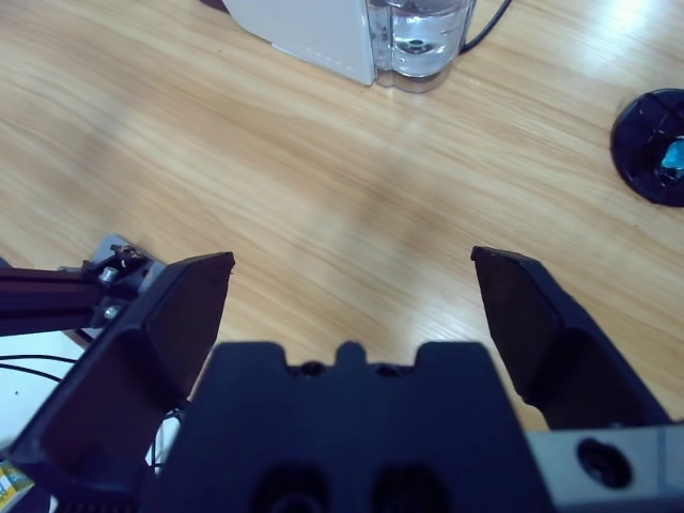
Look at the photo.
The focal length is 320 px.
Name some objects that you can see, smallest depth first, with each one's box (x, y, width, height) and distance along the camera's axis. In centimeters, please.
white coffee machine: [222, 0, 255, 92]; 26.0 cm
black round holder: [611, 89, 73, 117]; 27.3 cm

